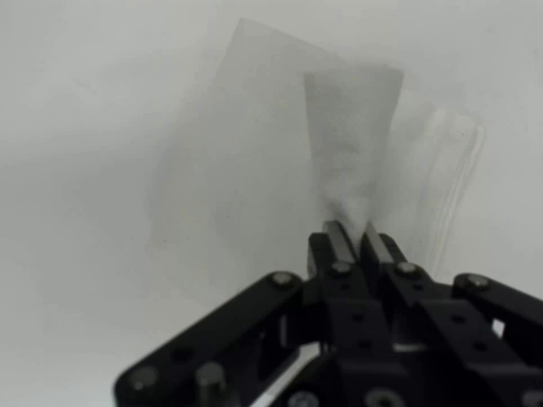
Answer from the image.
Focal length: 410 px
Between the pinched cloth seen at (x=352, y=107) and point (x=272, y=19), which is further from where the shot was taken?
point (x=272, y=19)
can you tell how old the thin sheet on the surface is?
No, its age can't be determined from the photo.
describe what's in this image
A black gripper is pinching a thin, pale, cloth-like sheet that lies on a white surface.
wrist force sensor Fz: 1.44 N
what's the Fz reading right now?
1.44 N
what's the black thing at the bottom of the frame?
It's a robot gripper with jointed black fingers and metal fasteners.
